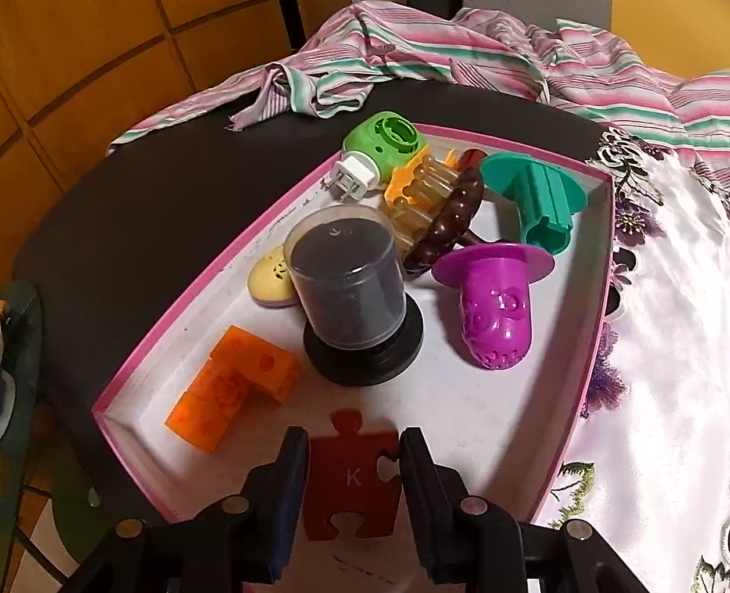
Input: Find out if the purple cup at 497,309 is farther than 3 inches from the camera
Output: yes
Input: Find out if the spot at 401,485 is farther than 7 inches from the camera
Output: no
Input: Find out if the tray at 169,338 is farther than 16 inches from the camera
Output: no
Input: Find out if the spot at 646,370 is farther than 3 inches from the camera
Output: yes
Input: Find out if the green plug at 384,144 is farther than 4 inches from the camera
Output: yes
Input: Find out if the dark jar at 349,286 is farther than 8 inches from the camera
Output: no
